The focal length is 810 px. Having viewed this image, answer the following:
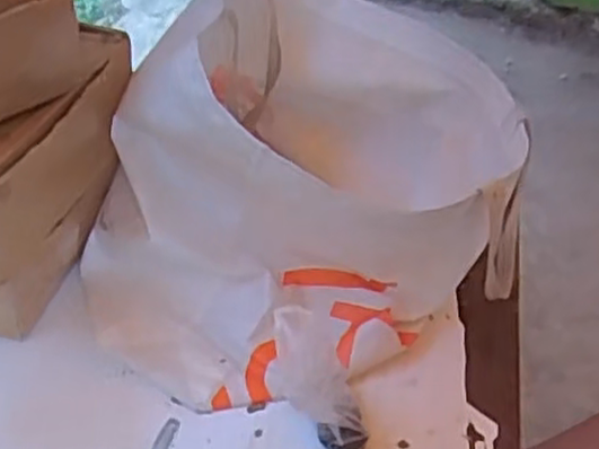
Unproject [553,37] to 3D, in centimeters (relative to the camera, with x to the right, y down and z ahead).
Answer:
(77.6, -56.8, 262.7)

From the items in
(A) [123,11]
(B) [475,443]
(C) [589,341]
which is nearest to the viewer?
(B) [475,443]

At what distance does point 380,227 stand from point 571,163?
5.540 feet

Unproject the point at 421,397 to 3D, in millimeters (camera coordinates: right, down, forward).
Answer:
(109, 156, 731)

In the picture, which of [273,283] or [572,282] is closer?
[273,283]

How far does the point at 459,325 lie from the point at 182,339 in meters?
0.268

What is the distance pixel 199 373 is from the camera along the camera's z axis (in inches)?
28.37

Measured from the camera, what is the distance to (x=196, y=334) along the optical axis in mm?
743

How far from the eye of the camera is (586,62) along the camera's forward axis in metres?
2.500

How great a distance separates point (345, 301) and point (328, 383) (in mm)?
155

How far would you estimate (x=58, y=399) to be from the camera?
68.6cm

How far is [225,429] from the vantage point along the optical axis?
68.6 centimetres

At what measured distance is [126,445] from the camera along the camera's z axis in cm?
67.8

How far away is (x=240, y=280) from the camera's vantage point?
740mm

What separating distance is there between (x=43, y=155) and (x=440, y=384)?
404 millimetres

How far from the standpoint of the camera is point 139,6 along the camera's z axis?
2519 millimetres

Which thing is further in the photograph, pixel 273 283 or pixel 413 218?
pixel 273 283

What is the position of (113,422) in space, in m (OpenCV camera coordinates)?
(-0.162, 0.172, 0.684)

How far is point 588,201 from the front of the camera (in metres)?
2.108

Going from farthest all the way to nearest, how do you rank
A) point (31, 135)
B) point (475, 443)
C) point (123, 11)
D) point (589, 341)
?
point (123, 11) > point (589, 341) > point (475, 443) > point (31, 135)

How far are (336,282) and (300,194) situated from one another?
0.171m

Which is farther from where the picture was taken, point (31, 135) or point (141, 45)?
point (141, 45)

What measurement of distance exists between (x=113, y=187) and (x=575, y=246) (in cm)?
149.4
